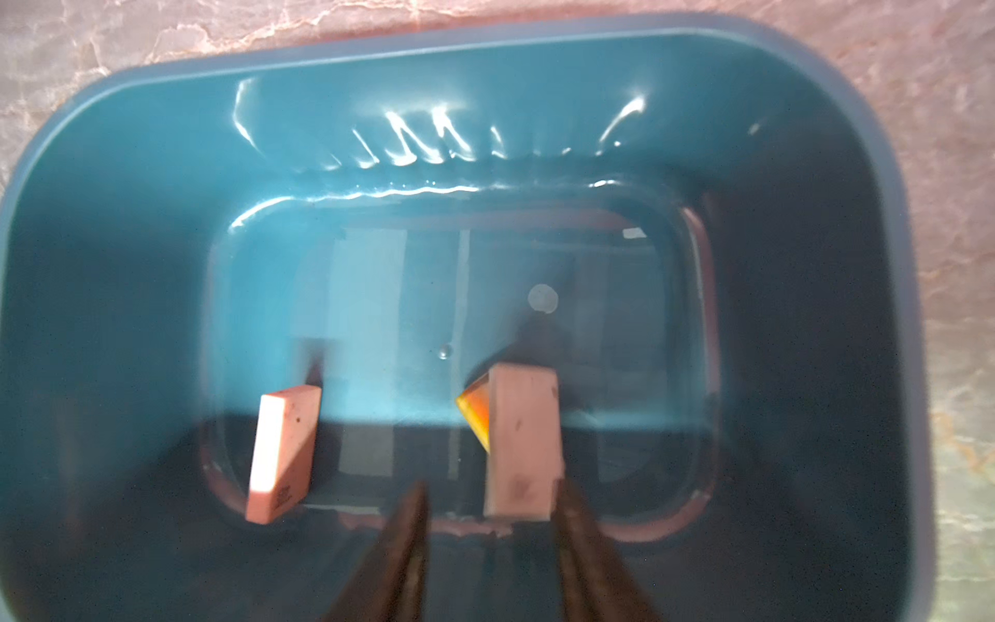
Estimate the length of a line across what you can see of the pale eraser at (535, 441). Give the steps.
True size ≈ 2.5 cm
Opposite edges: (490, 440), (561, 443)
Size in pixels = √((561 - 490)² + (443 - 440)²) = 71 px
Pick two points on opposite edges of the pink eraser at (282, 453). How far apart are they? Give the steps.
True size ≈ 2.3 cm
Opposite edges: (254, 450), (312, 458)
Size in pixels = √((312 - 254)² + (458 - 450)²) = 59 px
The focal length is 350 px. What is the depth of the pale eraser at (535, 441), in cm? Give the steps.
Distance = focal length × true size / size in pixels = 350 × 2.5 / 71 = 12.3 cm
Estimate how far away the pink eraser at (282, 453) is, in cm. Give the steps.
Distance = focal length × true size / size in pixels = 350 × 2.3 / 59 = 13.6 cm
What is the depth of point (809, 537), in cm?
9.5
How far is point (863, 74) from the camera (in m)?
0.144
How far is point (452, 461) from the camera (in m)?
0.147
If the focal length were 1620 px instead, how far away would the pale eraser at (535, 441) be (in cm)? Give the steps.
Distance = focal length × true size / size in pixels = 1620 × 2.5 / 71 = 57.0 cm
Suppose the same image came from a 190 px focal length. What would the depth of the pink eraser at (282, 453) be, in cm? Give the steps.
Distance = focal length × true size / size in pixels = 190 × 2.3 / 59 = 7.4 cm
